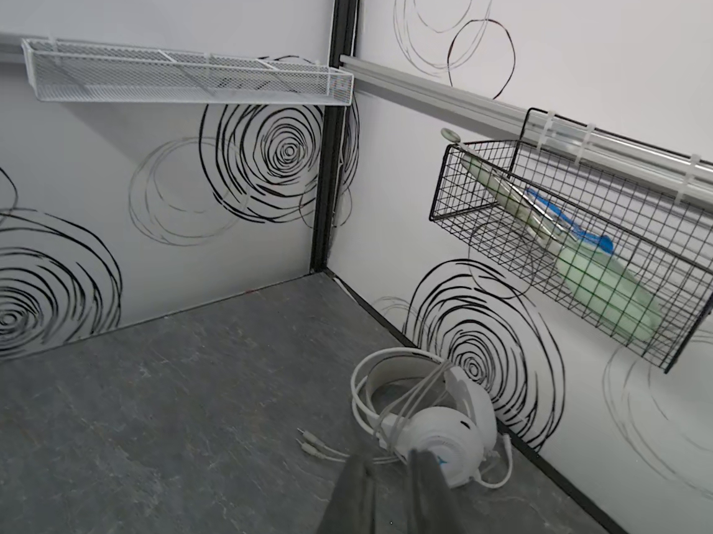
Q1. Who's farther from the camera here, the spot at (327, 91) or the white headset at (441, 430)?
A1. The spot at (327, 91)

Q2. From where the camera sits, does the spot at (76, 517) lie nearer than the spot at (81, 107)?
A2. Yes

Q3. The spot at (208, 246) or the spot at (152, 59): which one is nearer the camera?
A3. The spot at (152, 59)

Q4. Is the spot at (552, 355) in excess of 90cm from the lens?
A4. No

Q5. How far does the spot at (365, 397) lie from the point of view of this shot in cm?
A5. 65.9cm

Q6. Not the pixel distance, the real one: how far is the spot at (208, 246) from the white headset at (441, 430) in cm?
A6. 54.2cm

